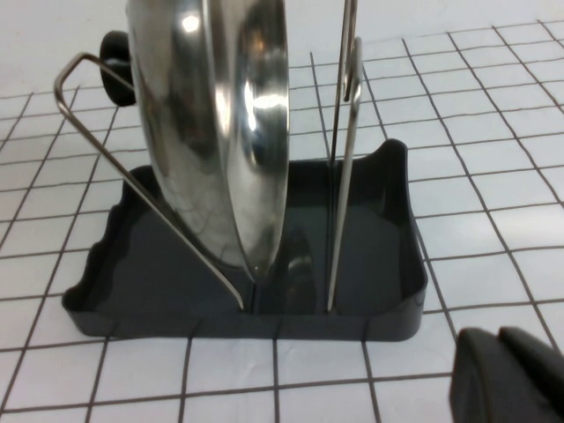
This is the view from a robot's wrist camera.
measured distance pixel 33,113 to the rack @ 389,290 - 38.9 cm
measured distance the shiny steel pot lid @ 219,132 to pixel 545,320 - 22.8 cm
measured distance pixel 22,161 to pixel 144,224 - 15.2 cm
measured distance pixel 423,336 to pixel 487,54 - 35.3 cm
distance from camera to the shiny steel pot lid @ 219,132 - 18.8 cm
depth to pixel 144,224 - 38.7 cm
